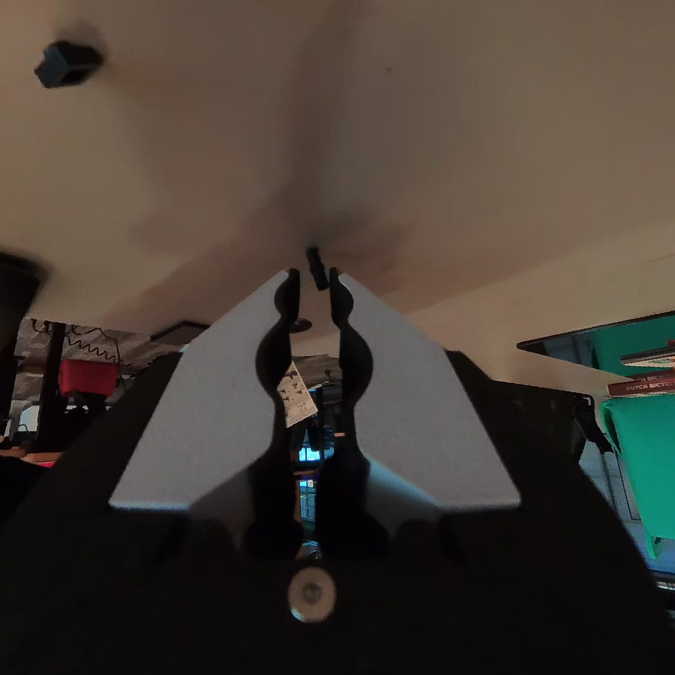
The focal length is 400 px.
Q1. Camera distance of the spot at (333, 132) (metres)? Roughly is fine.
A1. 0.10 m.

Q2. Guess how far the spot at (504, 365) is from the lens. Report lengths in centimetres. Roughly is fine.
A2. 45 cm.

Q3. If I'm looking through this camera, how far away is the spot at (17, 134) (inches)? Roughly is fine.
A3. 3 in.

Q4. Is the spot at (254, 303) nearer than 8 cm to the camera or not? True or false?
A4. False.

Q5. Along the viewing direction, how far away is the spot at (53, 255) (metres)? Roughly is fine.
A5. 0.15 m.

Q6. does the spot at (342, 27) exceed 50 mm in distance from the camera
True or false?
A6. True.

